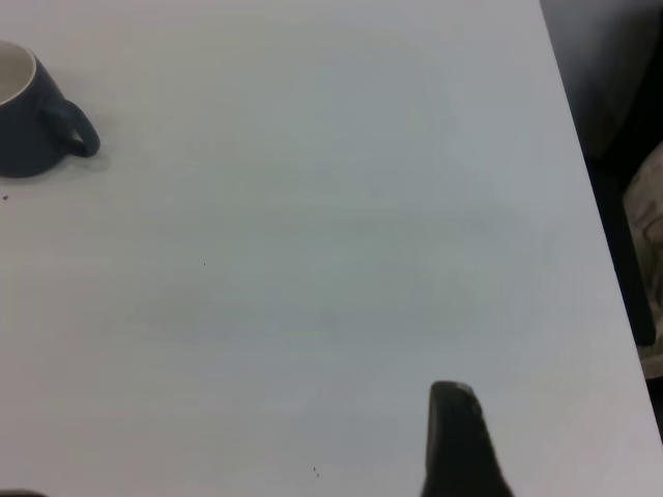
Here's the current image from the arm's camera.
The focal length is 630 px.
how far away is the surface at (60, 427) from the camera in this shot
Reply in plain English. Maybe 46 centimetres.
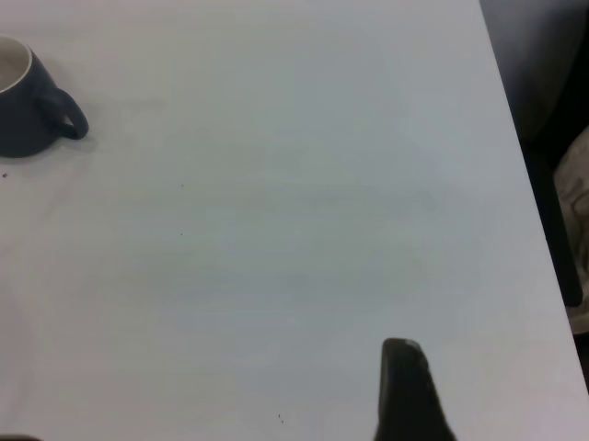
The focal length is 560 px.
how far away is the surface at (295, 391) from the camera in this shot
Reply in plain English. Maybe 46 centimetres.
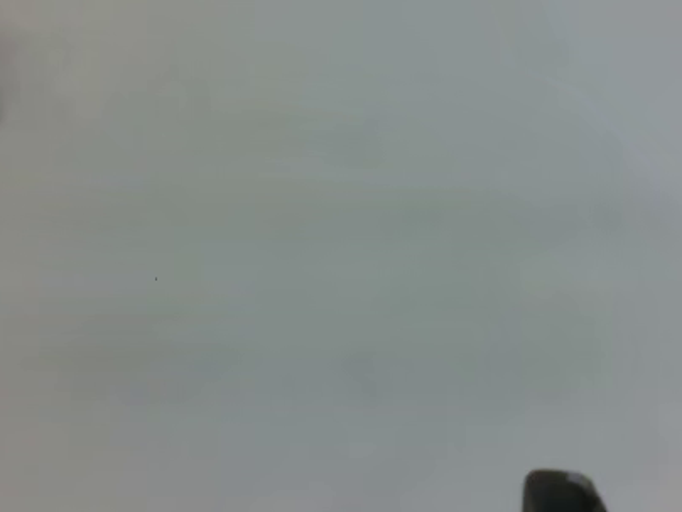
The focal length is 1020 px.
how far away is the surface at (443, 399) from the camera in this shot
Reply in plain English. Maybe 50 centimetres.
